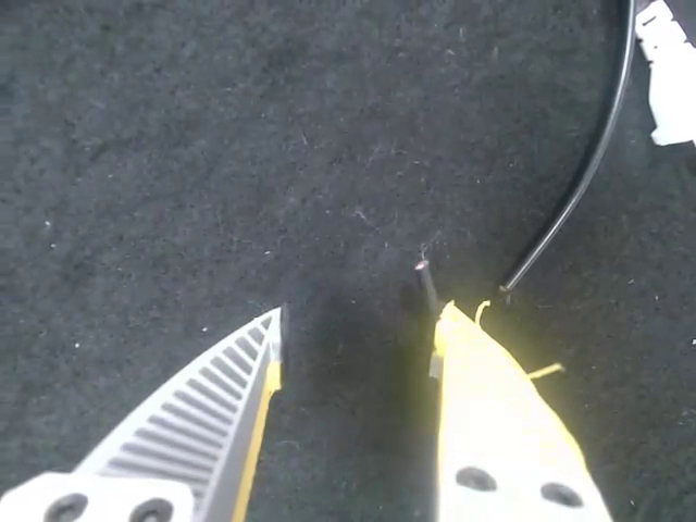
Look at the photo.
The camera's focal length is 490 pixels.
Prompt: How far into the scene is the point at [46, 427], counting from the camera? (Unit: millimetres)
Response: 136mm

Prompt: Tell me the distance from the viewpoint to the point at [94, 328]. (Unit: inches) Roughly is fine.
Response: 5in

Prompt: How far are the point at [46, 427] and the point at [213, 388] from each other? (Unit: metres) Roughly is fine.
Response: 0.07m

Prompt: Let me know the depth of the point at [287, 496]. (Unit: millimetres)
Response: 144mm

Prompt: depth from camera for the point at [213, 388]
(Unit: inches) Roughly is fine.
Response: 4in

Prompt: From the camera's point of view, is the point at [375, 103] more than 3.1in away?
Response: yep

